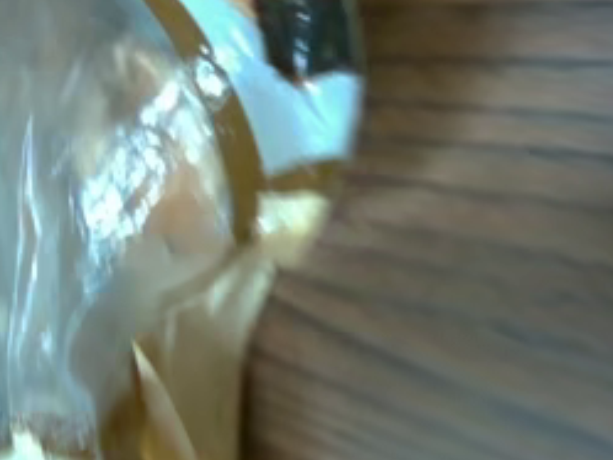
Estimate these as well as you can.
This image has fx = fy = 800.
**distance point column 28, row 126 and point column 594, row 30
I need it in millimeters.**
Approx. 89 mm.

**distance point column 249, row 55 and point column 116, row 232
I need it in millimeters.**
Approx. 35 mm.

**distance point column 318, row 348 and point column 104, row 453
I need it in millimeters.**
Approx. 48 mm.

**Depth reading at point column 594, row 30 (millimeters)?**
Approx. 128 mm.

